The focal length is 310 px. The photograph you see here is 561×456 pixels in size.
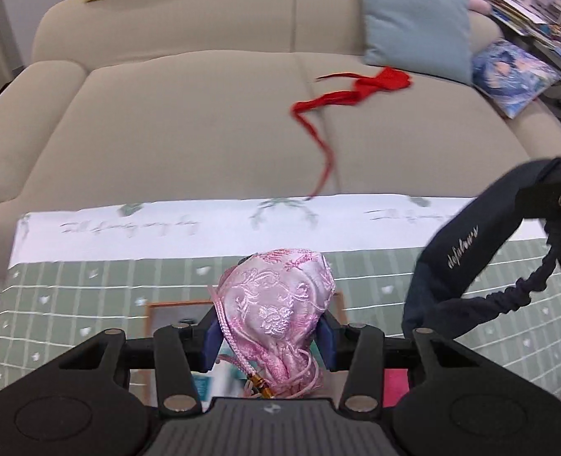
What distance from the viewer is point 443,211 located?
532mm

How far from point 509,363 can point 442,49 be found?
3.065ft

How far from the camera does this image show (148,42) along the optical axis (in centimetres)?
81.7

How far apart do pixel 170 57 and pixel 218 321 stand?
0.93 meters

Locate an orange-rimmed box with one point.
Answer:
(171, 305)

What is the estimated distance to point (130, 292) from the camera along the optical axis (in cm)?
39.4

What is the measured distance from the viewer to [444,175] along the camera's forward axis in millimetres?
595

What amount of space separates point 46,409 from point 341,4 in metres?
1.14

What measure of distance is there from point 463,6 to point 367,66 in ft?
1.62

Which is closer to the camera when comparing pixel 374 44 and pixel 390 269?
pixel 390 269

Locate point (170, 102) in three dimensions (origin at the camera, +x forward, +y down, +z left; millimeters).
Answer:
(653, -296, 255)

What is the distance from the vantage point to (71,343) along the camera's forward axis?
338 millimetres

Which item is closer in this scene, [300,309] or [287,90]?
[300,309]

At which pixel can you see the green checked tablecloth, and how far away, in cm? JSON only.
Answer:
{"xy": [76, 295], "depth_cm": 37.9}

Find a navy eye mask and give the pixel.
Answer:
(465, 253)

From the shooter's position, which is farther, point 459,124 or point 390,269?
point 459,124

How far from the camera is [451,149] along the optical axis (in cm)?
64.2

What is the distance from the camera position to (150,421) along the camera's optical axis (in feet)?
0.16

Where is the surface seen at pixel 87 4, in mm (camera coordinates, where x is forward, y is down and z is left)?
(690, -776, 649)

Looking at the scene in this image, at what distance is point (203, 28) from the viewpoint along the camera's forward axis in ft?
2.70
